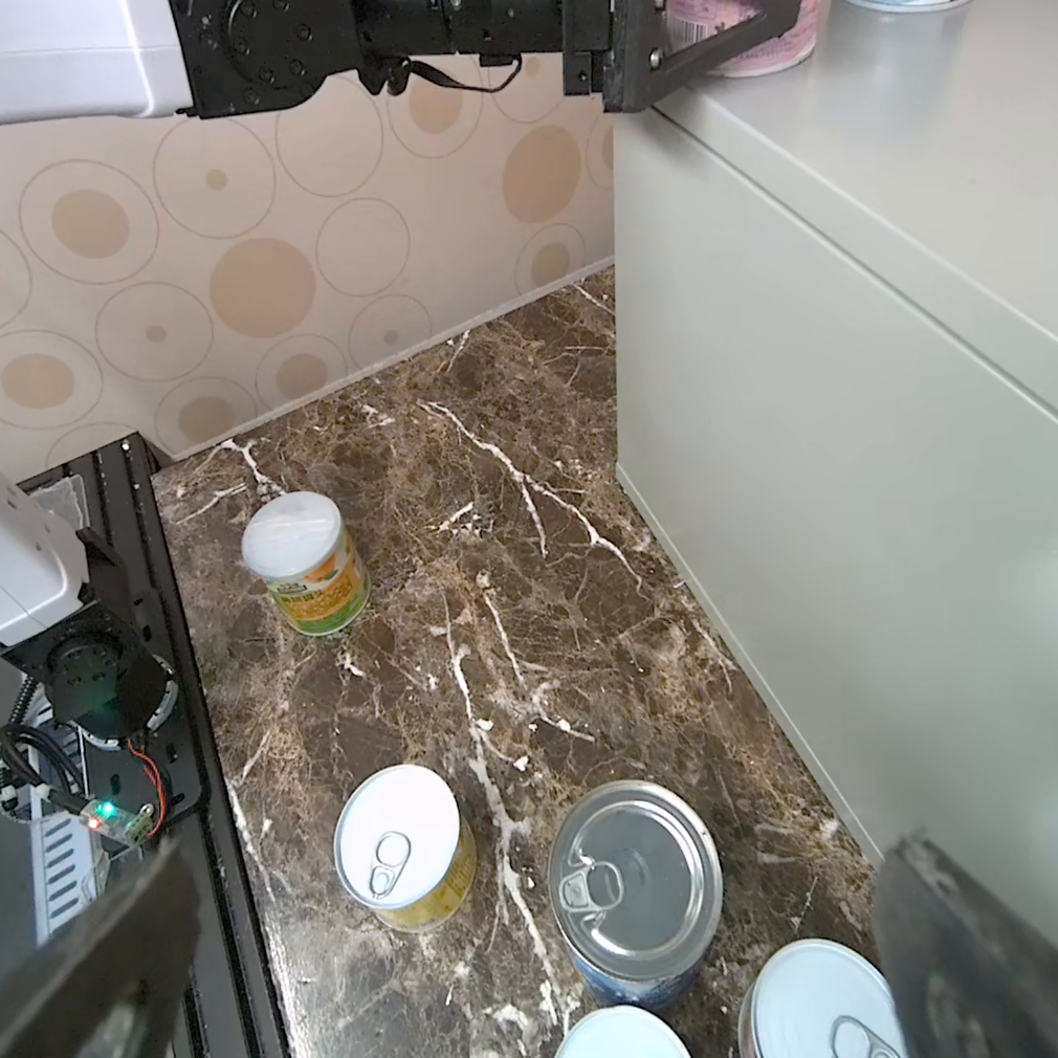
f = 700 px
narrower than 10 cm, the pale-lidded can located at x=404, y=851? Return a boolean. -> True
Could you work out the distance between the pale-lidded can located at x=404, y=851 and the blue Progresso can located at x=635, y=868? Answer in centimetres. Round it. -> 14
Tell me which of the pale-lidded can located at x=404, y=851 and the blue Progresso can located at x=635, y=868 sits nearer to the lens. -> blue Progresso can
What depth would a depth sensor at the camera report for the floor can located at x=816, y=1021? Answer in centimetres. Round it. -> 34
